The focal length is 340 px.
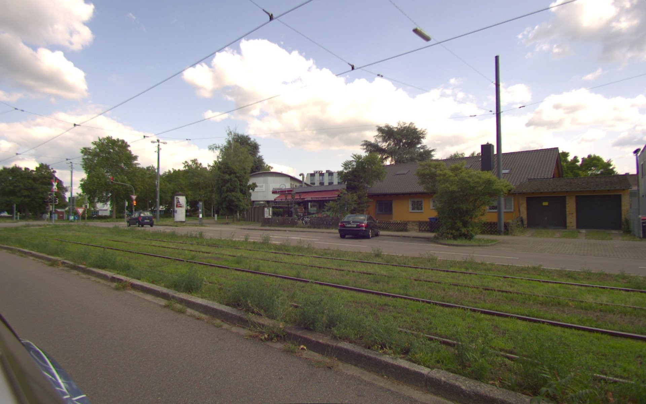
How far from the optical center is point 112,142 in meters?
75.8

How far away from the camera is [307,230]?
98.0 ft

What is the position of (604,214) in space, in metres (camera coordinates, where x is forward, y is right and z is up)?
(22.02, 18.79, -0.86)

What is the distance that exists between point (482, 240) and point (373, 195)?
16.9 m

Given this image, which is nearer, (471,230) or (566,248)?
(566,248)

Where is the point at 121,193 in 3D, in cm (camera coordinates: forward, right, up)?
(7279, -4254, 165)

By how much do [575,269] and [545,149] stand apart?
2988cm

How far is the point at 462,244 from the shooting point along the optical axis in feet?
51.5

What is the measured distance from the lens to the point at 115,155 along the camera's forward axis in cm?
7477

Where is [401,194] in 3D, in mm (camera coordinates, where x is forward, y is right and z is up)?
(32812, 8171, 649)

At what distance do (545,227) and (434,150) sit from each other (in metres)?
42.6

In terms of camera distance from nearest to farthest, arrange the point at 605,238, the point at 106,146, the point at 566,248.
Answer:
1. the point at 566,248
2. the point at 605,238
3. the point at 106,146

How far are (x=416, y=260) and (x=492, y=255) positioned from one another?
158 inches

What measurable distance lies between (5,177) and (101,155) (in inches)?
749

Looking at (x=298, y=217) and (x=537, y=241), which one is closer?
(x=537, y=241)

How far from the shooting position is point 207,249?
44.5 ft

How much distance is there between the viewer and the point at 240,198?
43.5 metres

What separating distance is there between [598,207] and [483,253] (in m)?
15.6

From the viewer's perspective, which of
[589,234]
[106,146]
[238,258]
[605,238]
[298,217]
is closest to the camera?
[238,258]

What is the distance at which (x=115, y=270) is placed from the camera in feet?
25.6

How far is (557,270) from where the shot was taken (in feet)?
25.2

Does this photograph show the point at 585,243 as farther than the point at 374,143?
No

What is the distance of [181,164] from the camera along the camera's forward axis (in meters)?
70.0
